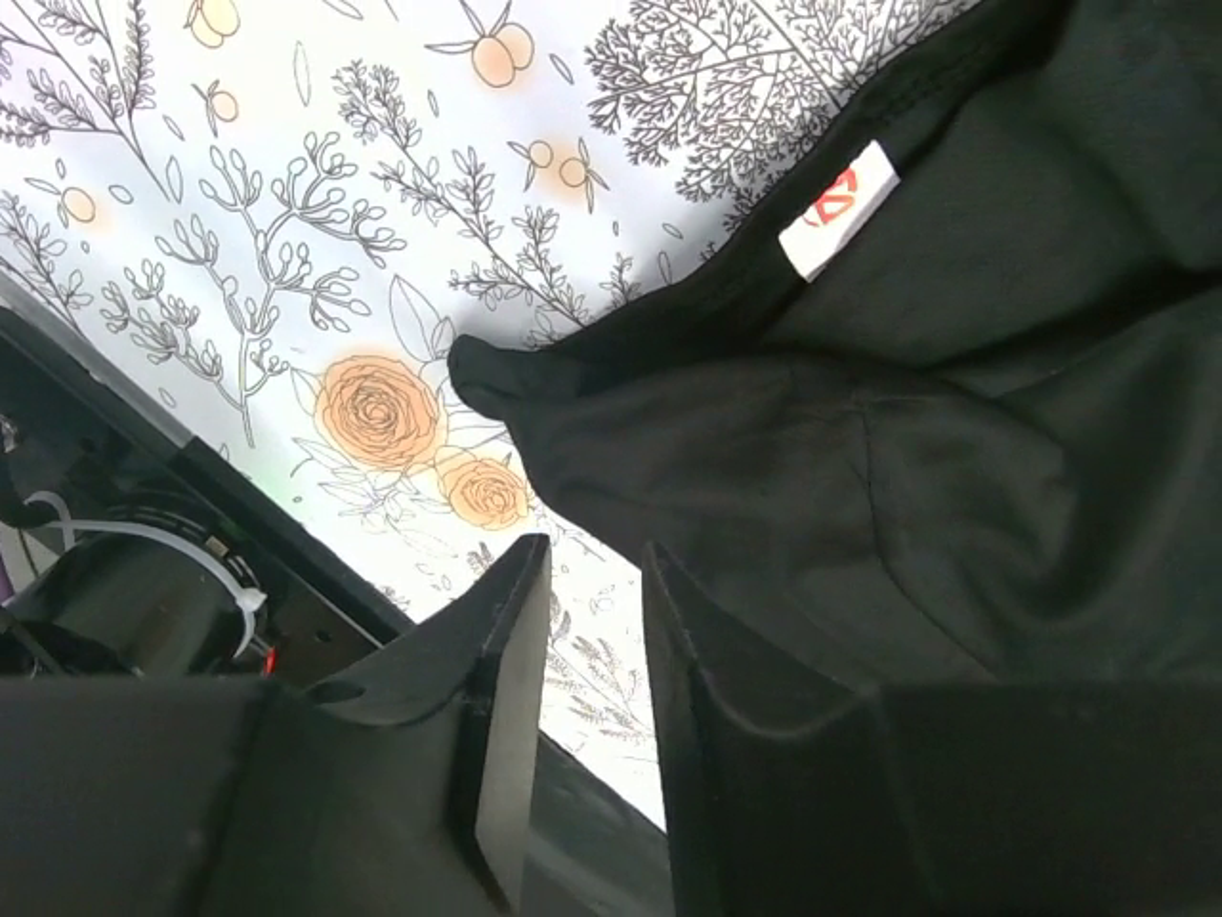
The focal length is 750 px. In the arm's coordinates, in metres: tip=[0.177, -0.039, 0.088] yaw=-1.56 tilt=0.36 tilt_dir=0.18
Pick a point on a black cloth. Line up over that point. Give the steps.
Black cloth: pixel (930, 459)
Going straight down, the gripper lands at: (607, 416)
Gap right in the image ~ 0.088 m
Gap up in the image ~ -0.008 m
Image right, in the arm's axes = (cos(yaw), sin(yaw)) = (cos(-1.56), sin(-1.56)) = (0.011, -1.000)
Image up, in the arm's axes = (-sin(yaw), cos(yaw)) = (1.000, 0.011)
Move = gap right * image right + gap up * image up = 0.088 * (0.011, -1.000) + (-0.008) * (1.000, 0.011) = (-0.007, -0.088) m
Target = tip + move = (0.177, -0.039) + (-0.007, -0.088) = (0.170, -0.127) m
Length of the move = sqrt((-0.007)**2 + (-0.088)**2) = 0.088 m
Lined up to begin with (within 0.02 m)? 0.088 >= 0.02, so no
